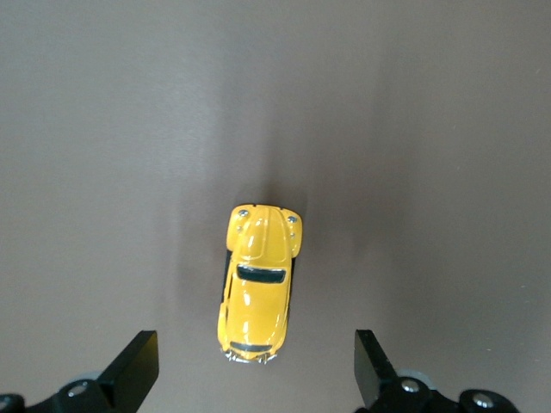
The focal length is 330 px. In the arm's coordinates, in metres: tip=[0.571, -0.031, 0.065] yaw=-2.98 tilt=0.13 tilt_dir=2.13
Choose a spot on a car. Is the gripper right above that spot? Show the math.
Car: at (256, 282)
Spot straight below the gripper: (257, 301)
Error right in the picture ≈ 0.000 m
Error up in the picture ≈ 0.012 m
Picture right, in the arm's axes = (cos(yaw), sin(yaw)) = (cos(-2.98), sin(-2.98)) = (-0.987, -0.161)
Picture up, in the arm's axes = (-sin(yaw), cos(yaw)) = (0.161, -0.987)
Move = error right · picture right + error up · picture up = 0.000 · (-0.987, -0.161) + 0.012 · (0.161, -0.987) = (0.002, -0.012) m
Target = tip + move = (0.571, -0.031) + (0.002, -0.012) = (0.573, -0.043) m
Distance to move = √(0.002² + (-0.012)²) = 0.012 m
Lined up (within 0.02 m)? 0.012 < 0.02, so yes
